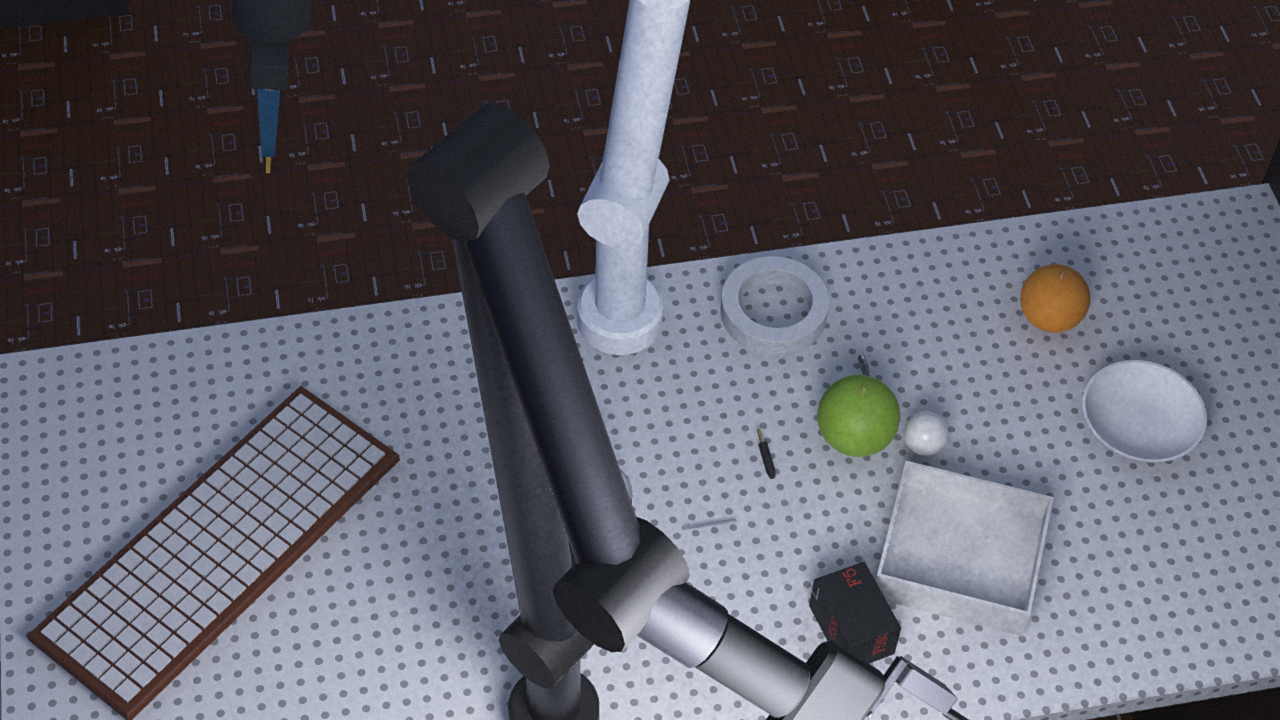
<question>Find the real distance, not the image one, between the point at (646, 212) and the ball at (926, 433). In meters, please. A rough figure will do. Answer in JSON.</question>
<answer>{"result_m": 0.3}</answer>
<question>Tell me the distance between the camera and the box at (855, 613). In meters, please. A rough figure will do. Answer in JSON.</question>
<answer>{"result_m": 1.9}</answer>
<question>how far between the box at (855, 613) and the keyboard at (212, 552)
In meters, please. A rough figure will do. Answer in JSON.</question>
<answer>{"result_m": 0.6}</answer>
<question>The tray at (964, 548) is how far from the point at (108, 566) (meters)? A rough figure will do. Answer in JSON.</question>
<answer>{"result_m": 0.8}</answer>
